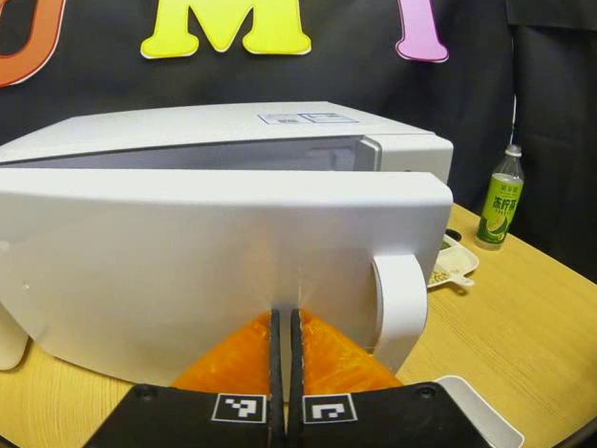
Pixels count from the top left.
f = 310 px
Query: How far does the green bottle seen at (501, 203) lie from the point of view of this shot? Answer in m.
Result: Approximately 0.445 metres.
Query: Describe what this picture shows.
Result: A gripper with orange fingers is in front of a white appliance with its door open, on a wooden table with a green-labelled bottle and some white dishes, against a black backdrop with colourful letters.
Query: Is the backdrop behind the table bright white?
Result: No, it's black.
Query: Checking: how far is the spot at (481, 81) from my camera right now? Answer in m.
Result: Approximately 0.697 metres.
Query: is the camera less than 0.2 metres away from the white handle seen at (400, 304)
Write 1 for yes and 0 for no.
Result: 1
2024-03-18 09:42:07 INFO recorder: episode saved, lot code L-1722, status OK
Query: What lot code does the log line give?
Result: L-1722
Query: depth from camera for the spot at (68, 55)
Answer in m.
Result: Approximately 0.369 metres.
